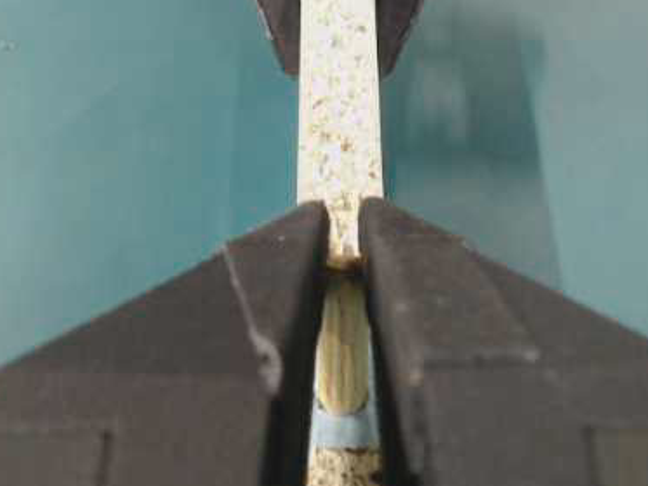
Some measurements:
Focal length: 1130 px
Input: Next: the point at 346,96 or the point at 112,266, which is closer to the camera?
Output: The point at 346,96
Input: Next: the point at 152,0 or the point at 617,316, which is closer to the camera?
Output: The point at 617,316
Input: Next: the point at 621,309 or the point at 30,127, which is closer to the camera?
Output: The point at 621,309
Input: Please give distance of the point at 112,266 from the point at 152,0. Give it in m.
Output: 0.096 metres
